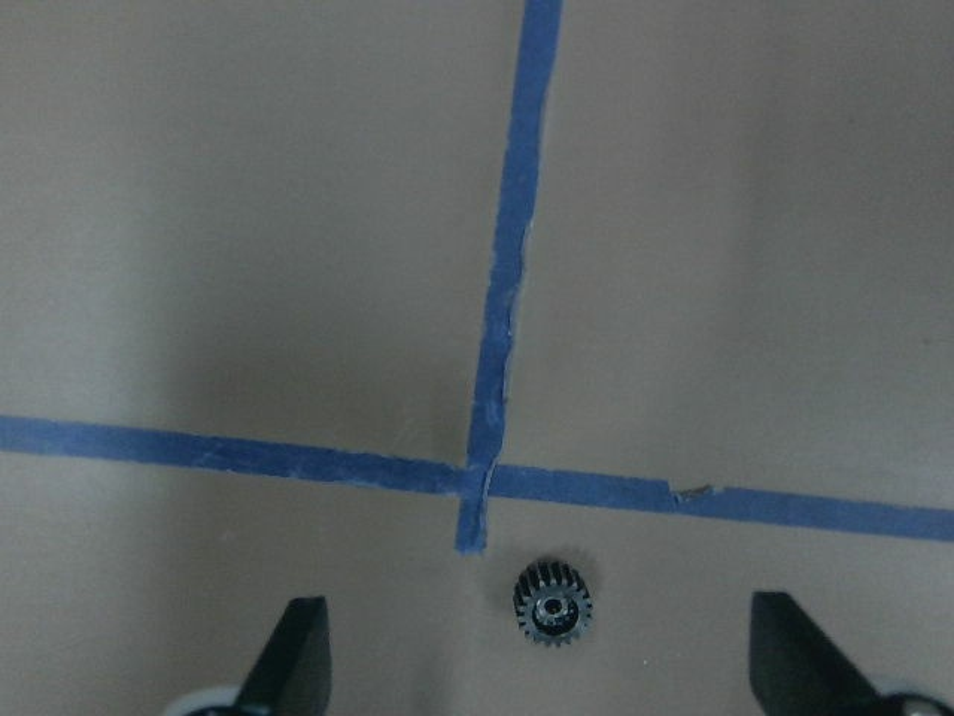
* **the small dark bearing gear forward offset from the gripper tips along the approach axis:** 3.9 centimetres
